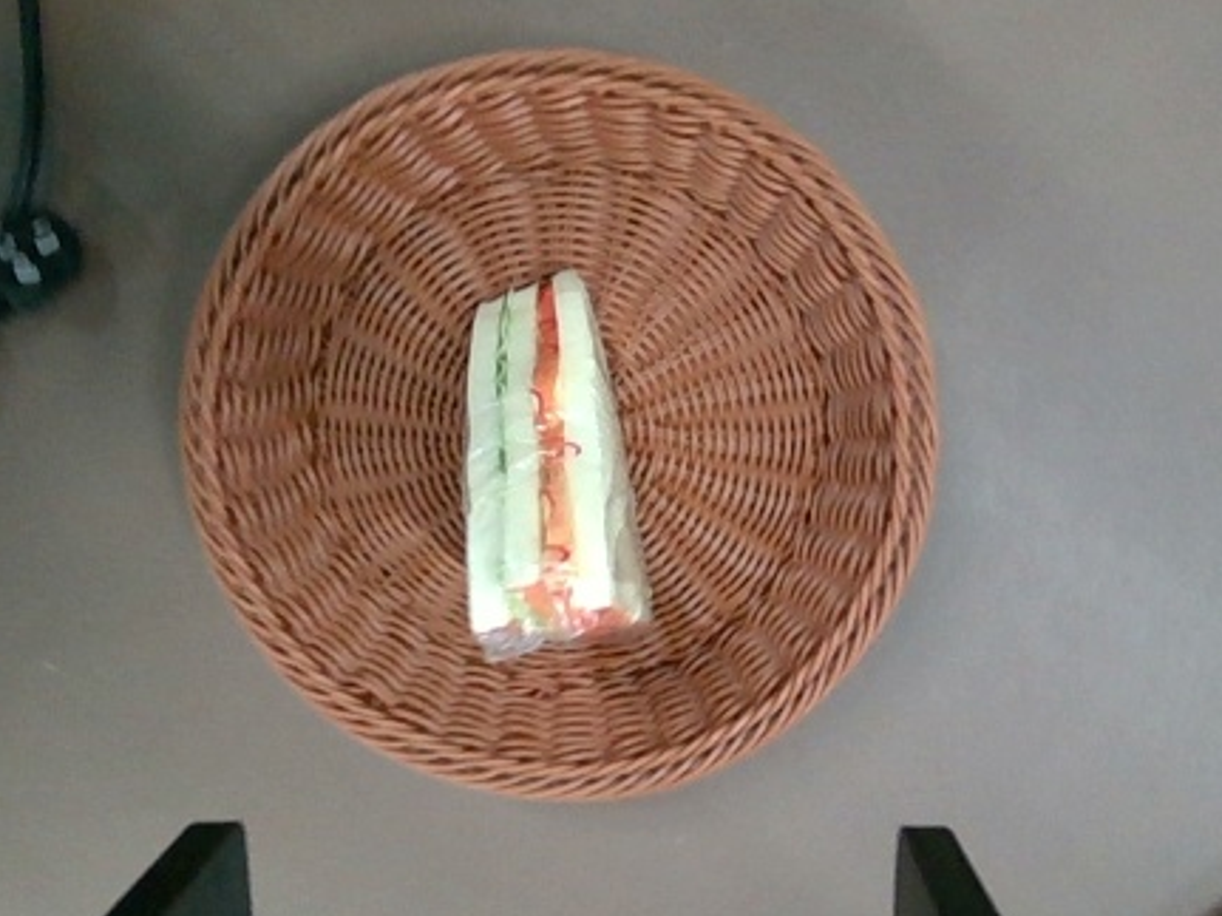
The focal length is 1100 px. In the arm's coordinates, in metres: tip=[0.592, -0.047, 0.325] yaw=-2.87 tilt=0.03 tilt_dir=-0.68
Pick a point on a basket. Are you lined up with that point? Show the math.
Basket: at (758, 310)
Spot straight below the gripper: (638, 524)
Error right in the image ≈ 0.050 m
Error up in the image ≈ 0.082 m
Image right, in the arm's axes = (cos(yaw), sin(yaw)) = (cos(-2.87), sin(-2.87)) = (-0.963, -0.268)
Image up, in the arm's axes = (-sin(yaw), cos(yaw)) = (0.268, -0.963)
Move = error right × image right + error up × image up = 0.050 × (-0.963, -0.268) + 0.082 × (0.268, -0.963) = (-0.026, -0.092) m
Target = tip + move = (0.592, -0.047) + (-0.026, -0.092) = (0.566, -0.139) m
Length of the move = √((-0.026)² + (-0.092)²) = 0.096 m
Lined up (within 0.02 m)? 0.096 ≥ 0.02, so no
